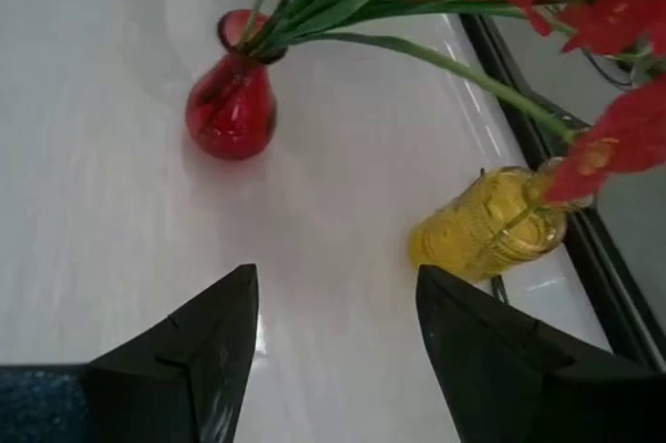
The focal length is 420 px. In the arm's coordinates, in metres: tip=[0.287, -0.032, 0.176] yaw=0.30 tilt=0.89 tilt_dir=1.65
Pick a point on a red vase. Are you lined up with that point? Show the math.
Red vase: pixel (230, 104)
Going straight down, the gripper lands at: (241, 376)
Error right in the image ≈ -0.029 m
Error up in the image ≈ 0.164 m
Image right, in the arm's axes = (cos(yaw), sin(yaw)) = (cos(0.30), sin(0.30)) = (0.955, 0.296)
Image up, in the arm's axes = (-sin(yaw), cos(yaw)) = (-0.296, 0.955)
Move = error right · image right + error up · image up = -0.029 · (0.955, 0.296) + 0.164 · (-0.296, 0.955) = (-0.076, 0.148) m
Target = tip + move = (0.287, -0.032) + (-0.076, 0.148) = (0.211, 0.116) m
Length of the move = √((-0.076)² + 0.148²) = 0.166 m
Lined up (within 0.02 m)? 0.166 ≥ 0.02, so no
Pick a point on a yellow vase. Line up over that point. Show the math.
Yellow vase: pixel (495, 229)
Going straight down, the gripper lands at: (241, 376)
Error right in the image ≈ 0.147 m
Error up in the image ≈ 0.086 m
Image right, in the arm's axes = (cos(yaw), sin(yaw)) = (cos(0.30), sin(0.30)) = (0.955, 0.296)
Image up, in the arm's axes = (-sin(yaw), cos(yaw)) = (-0.296, 0.955)
Move = error right · image right + error up · image up = 0.147 · (0.955, 0.296) + 0.086 · (-0.296, 0.955) = (0.115, 0.126) m
Target = tip + move = (0.287, -0.032) + (0.115, 0.126) = (0.402, 0.094) m
Length of the move = √(0.115² + 0.126²) = 0.171 m
Already lined up (within 0.02 m)? 0.171 ≥ 0.02, so no
